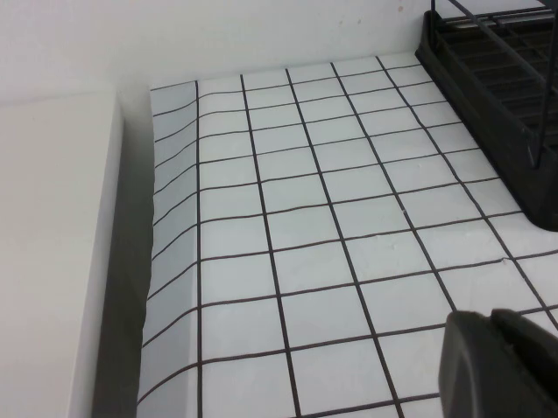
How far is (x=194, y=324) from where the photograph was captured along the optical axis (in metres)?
0.310

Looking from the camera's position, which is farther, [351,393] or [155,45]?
[155,45]

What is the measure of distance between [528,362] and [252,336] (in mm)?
219

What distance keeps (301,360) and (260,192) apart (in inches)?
5.99

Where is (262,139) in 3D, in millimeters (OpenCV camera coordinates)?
(-14, -60, 458)

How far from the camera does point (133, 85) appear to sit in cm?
55.5

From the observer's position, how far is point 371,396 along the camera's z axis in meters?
0.264

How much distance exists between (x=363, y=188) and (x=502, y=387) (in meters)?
0.315

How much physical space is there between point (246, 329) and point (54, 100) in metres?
0.372

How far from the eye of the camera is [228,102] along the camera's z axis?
20.26 inches

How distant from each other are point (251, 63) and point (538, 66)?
277mm

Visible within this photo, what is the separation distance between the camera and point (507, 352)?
9.3 centimetres

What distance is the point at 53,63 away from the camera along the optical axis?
0.530 meters

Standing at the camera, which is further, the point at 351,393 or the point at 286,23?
the point at 286,23

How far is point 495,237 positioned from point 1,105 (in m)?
0.483

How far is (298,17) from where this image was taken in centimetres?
53.3

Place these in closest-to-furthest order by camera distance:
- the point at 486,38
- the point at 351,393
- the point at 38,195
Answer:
the point at 351,393, the point at 38,195, the point at 486,38

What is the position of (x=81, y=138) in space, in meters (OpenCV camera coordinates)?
(-0.180, -0.064, 0.489)

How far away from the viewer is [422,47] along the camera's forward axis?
55.0 centimetres

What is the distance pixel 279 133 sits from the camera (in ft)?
1.526

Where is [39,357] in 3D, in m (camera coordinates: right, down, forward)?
(-0.135, 0.084, 0.304)

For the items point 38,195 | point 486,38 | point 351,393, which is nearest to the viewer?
point 351,393

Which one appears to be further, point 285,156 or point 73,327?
point 285,156
